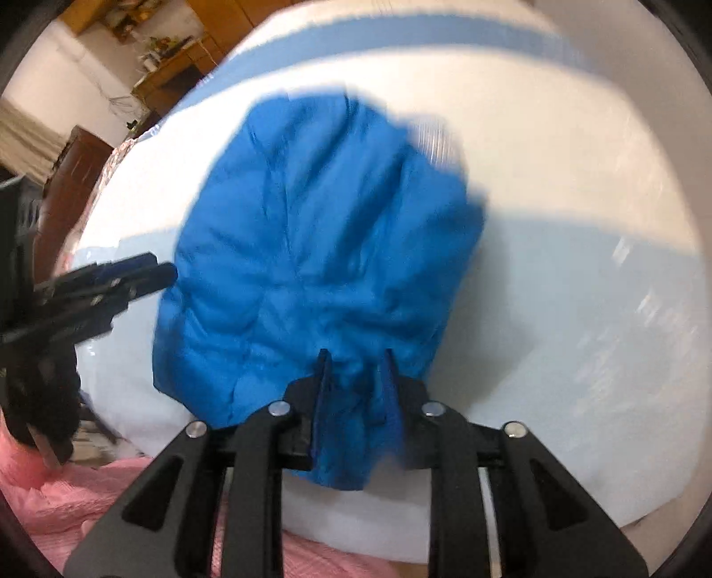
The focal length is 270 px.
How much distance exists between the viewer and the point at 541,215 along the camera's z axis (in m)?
0.201

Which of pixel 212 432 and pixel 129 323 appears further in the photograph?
pixel 129 323

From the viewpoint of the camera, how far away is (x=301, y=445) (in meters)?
0.066

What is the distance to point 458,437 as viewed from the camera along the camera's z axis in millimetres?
64

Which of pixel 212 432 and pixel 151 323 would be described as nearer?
pixel 212 432

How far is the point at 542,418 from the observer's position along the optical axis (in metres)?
0.160

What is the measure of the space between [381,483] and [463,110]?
1.270 feet

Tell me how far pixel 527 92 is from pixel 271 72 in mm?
443

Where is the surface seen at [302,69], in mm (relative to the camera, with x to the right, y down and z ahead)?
(-93, -391, 351)

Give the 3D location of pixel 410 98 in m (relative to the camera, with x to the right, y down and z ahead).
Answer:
(0.068, -0.242, 0.272)

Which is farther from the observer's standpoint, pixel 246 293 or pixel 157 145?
pixel 157 145

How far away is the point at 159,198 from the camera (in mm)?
354

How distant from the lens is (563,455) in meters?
0.144

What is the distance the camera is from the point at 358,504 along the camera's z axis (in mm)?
178

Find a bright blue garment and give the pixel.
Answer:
(312, 249)

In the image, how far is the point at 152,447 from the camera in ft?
0.791

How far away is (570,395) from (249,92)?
24.19 inches

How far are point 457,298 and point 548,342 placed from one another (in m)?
0.086
